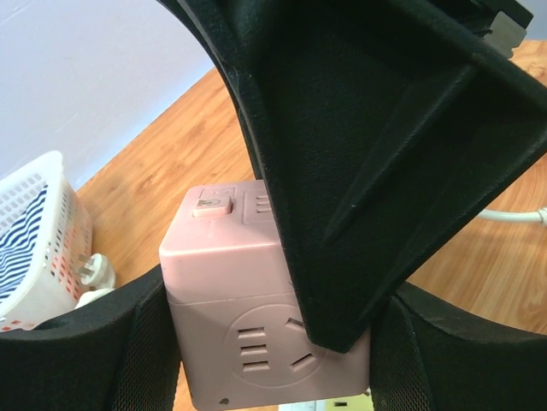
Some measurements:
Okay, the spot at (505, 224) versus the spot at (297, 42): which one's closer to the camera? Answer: the spot at (297, 42)
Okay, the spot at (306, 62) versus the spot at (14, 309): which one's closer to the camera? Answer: the spot at (306, 62)
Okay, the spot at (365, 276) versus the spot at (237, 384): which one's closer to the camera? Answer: the spot at (365, 276)
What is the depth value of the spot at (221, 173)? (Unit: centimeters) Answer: 47.9 centimetres
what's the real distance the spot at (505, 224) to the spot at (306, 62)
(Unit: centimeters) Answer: 27.0 centimetres
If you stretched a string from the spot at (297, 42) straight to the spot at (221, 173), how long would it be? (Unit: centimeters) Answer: 41.6 centimetres
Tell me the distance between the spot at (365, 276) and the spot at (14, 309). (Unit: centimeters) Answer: 32.8 centimetres
